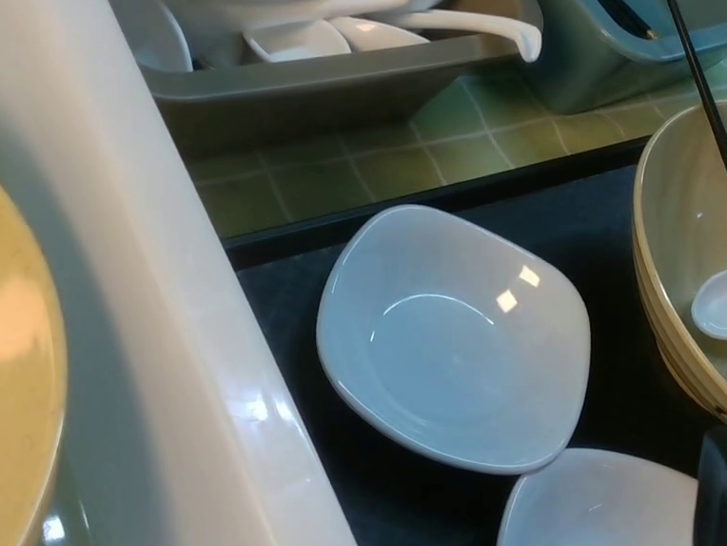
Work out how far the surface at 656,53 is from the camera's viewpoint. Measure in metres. 0.457m
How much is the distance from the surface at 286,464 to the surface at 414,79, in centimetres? 25.0cm
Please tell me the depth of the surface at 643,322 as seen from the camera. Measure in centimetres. 45.9cm
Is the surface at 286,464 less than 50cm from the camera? yes
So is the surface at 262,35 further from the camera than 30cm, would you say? yes
